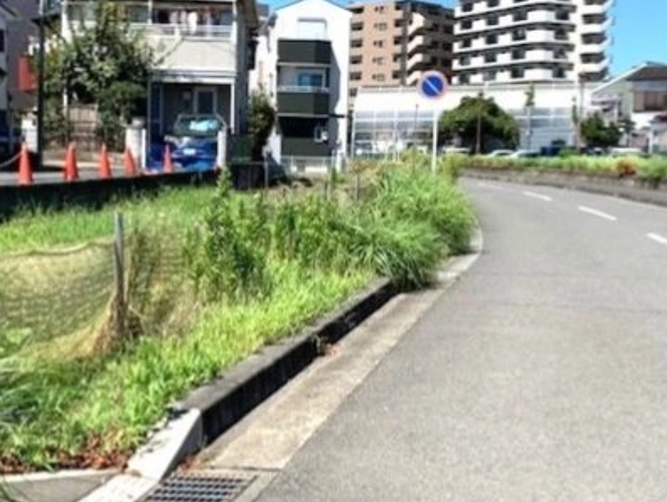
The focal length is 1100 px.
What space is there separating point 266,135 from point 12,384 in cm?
4749

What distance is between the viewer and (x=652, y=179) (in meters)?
37.2

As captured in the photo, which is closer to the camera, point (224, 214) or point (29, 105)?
point (224, 214)

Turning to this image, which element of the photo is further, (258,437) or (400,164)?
(400,164)

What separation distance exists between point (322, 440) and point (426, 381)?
5.77 feet

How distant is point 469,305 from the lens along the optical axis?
11779 mm

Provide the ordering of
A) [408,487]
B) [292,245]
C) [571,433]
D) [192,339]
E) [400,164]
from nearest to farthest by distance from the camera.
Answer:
[408,487], [571,433], [192,339], [292,245], [400,164]

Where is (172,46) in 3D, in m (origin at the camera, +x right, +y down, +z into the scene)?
(-6.45, -8.21, 44.79)

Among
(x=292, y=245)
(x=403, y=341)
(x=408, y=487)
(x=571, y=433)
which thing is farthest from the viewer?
(x=292, y=245)

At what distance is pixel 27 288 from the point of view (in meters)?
6.67

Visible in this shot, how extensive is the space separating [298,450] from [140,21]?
41.4 meters

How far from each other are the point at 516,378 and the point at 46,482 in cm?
384

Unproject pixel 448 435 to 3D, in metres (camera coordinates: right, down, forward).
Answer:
(0.68, 1.09, 6.44)

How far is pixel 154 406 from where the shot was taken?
245 inches

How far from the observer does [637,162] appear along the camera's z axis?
4019 cm

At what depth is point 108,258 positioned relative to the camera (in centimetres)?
767

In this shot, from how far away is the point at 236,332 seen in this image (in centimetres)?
828

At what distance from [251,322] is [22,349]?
8.15 ft

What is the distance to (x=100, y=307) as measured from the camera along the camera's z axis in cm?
761

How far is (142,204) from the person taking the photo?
15641 mm

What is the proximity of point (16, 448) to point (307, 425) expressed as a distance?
188cm

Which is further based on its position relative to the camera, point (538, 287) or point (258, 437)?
point (538, 287)

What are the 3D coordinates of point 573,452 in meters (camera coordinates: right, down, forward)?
(1.33, 1.12, 6.04)
